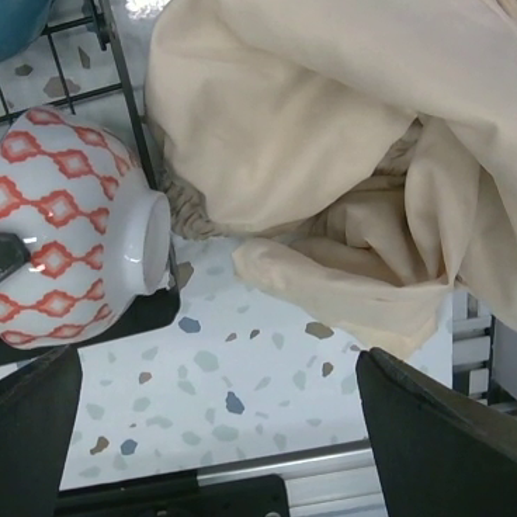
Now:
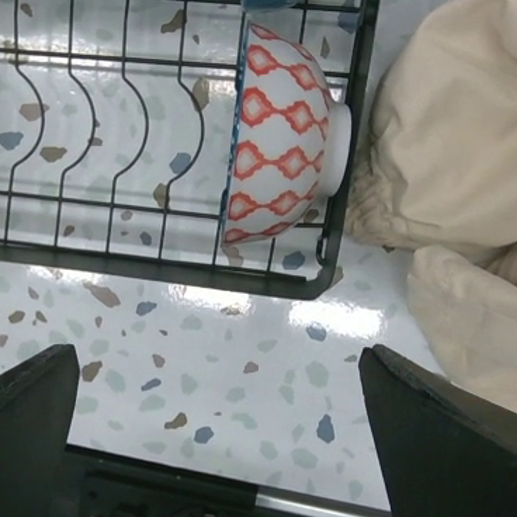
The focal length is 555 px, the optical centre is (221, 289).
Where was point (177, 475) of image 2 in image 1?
[121, 487]
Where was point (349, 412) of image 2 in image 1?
[248, 382]
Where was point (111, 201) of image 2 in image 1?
out of view
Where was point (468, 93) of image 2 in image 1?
[223, 86]
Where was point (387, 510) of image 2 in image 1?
[314, 447]
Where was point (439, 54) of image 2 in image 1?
[179, 58]
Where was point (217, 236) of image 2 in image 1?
hidden
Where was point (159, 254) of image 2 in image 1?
hidden
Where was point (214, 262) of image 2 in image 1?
hidden
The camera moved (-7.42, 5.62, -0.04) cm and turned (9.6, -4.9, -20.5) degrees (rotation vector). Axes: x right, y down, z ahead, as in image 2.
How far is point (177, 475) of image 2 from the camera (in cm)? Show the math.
Same point in image 1: (121, 487)
Lens distortion: small
Without the rotation = (121, 487) rotated by (-9.6, 4.9, 20.5) degrees = (80, 550)
Parallax in x = 80 − 177 = -97 px
Pixels from centre = 80 − 221 = -141 px
Depth = (focal length × move right − pixels from centre × move ahead) ÷ parallax = (555 × (-7.42) − (-141) × (-0.04)) ÷ (-97) = (-4118.1 − 5.64) ÷ (-97) = -4123.74 ÷ (-97) = 42.5 cm
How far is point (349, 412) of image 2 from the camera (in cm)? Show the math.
Same point in image 1: (248, 382)
Lens distortion: small
Without the rotation = (248, 382) rotated by (-9.6, 4.9, 20.5) degrees = (244, 493)
Parallax in x = 244 − 349 = -105 px
Pixels from centre = 244 − 221 = 23 px
Depth = (focal length × move right − pixels from centre × move ahead) ÷ parallax = (555 × (-7.42) − 23 × (-0.04)) ÷ (-105) = (-4118.1 − (-0.92)) ÷ (-105) = -4117.18 ÷ (-105) = 39.2 cm
